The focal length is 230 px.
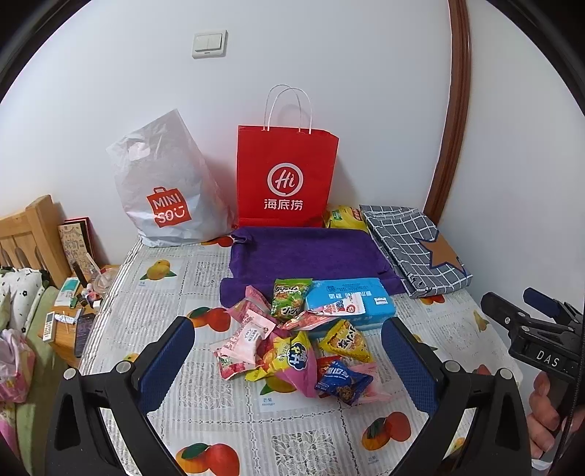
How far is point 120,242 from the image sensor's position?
2.092 ft

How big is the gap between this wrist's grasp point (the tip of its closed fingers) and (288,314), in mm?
207

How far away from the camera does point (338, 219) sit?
2.022ft

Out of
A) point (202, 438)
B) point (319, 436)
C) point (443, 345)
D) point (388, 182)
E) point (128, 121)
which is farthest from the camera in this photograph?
point (388, 182)

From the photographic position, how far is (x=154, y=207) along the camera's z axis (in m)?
0.446

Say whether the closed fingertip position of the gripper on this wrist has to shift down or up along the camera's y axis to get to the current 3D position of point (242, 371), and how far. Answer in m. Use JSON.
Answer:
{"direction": "down", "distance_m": 0.122}

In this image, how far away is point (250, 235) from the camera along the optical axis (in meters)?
0.534

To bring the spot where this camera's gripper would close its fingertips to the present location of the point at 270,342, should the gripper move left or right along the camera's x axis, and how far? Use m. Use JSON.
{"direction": "left", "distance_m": 0.025}

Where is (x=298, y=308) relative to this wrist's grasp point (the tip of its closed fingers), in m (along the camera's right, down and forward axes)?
(0.015, 0.047, 0.209)

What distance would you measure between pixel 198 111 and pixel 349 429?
0.728 metres

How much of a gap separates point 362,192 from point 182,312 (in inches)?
24.35

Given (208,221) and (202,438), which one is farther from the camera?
(208,221)

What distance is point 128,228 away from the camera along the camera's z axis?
616 mm

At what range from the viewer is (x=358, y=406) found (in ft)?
0.840

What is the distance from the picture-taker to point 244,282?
1.279ft

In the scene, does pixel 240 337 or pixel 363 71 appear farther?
pixel 363 71

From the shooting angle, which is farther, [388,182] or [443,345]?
[388,182]

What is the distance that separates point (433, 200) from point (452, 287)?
0.395 meters

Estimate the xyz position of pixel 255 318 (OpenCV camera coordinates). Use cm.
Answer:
(-4.9, 9.4, 32.2)

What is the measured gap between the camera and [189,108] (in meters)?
0.457

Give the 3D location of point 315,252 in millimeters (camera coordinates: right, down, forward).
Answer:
(66, -4, 543)

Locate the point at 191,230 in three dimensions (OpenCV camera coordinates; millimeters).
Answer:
(-230, -57, 496)

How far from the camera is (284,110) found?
1.666ft

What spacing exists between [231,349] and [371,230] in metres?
0.487

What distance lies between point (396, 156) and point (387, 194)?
0.140 m

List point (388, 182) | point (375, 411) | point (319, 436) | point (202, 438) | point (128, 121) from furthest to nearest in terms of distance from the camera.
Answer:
point (388, 182), point (128, 121), point (375, 411), point (319, 436), point (202, 438)

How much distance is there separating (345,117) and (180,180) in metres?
0.467
